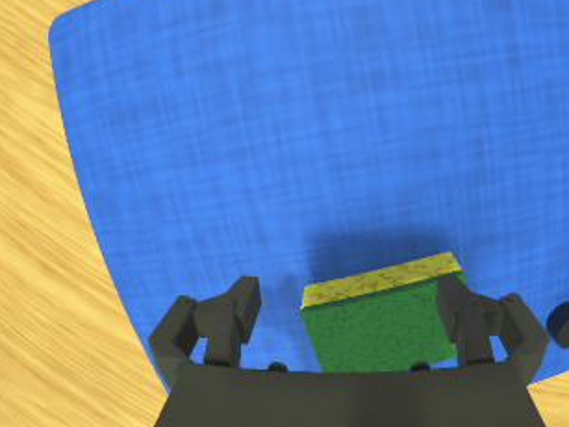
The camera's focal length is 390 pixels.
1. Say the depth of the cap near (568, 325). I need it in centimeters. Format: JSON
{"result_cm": 21.0}
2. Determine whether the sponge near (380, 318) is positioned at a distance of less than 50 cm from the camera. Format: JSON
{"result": true}
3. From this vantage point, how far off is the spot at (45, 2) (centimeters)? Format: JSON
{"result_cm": 19.8}
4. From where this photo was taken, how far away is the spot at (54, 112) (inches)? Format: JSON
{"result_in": 8.7}
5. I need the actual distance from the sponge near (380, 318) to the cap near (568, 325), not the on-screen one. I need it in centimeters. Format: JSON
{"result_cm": 13.8}
